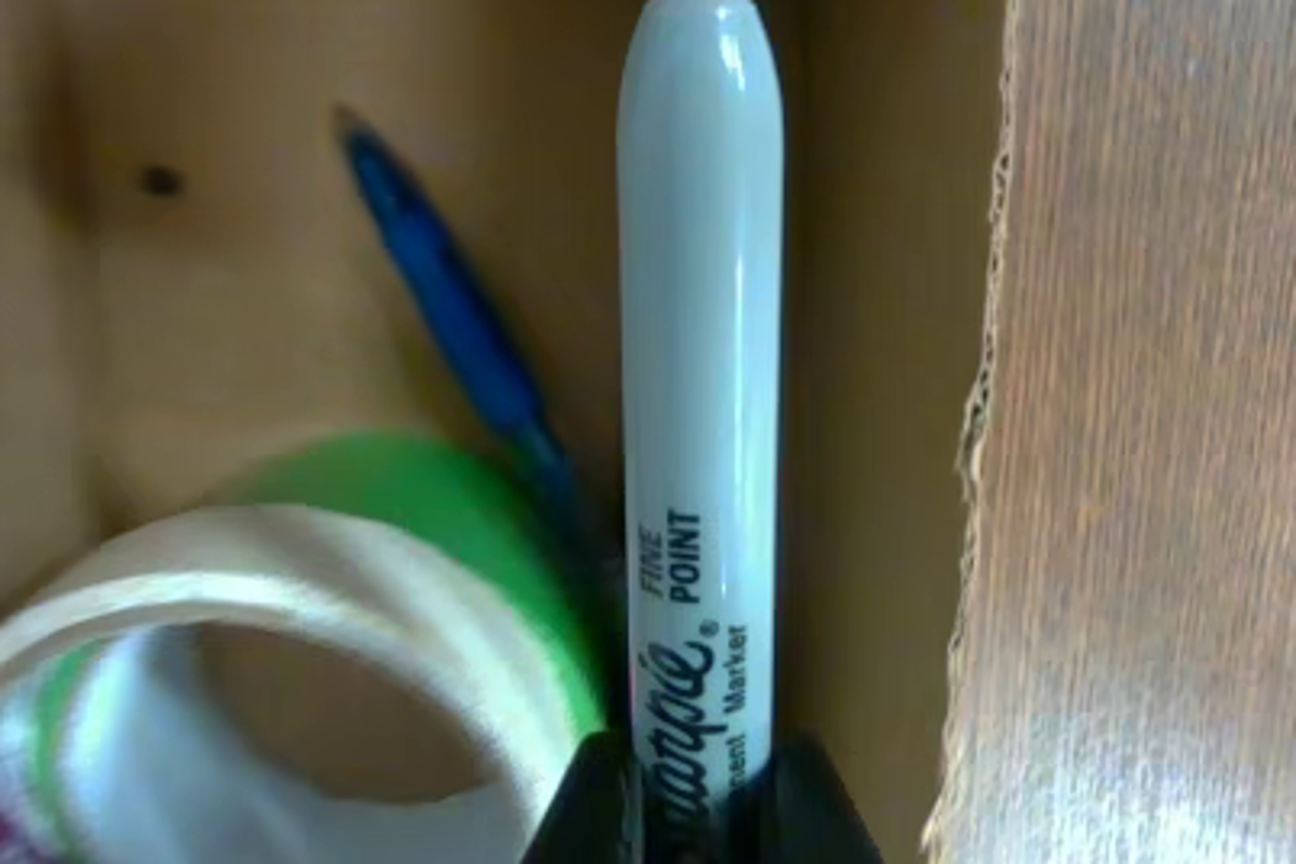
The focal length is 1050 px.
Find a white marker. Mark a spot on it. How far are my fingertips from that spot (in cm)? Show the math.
Where the fingertips would meet: pixel (711, 788), depth ≈ 9.5 cm
White marker: pixel (701, 104), depth ≈ 7.4 cm
Forward = object depth - fingertip depth = 7.4 - 9.5 = -2.1 cm
Right of the fingertips ≈ -0.1 cm
Down from the fingertips ≈ -5.6 cm
Total distance = √(forward² + right² + down²) = √((-2.1)² + (-0.1)² + (-5.6)²) = 6.0 cm
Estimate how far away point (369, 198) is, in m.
0.187
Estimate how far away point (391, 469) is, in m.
0.185
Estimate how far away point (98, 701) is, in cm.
17.3
